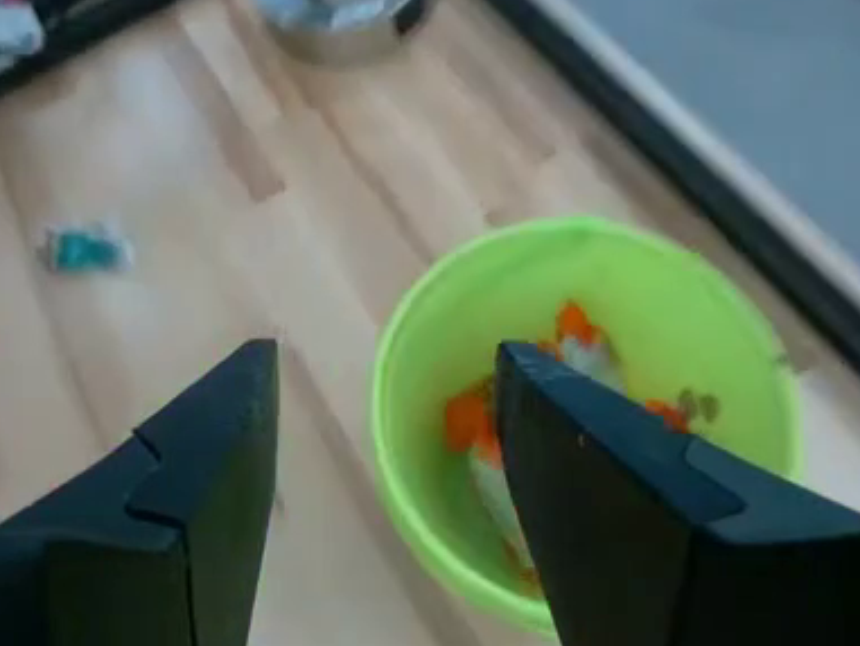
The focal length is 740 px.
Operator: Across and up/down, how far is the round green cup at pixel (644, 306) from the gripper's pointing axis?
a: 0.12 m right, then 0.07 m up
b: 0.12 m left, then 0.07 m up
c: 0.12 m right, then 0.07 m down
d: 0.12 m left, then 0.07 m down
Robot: c: 0.12 m right, then 0.07 m down
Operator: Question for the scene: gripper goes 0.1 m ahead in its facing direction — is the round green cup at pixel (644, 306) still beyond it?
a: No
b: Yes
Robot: b: Yes
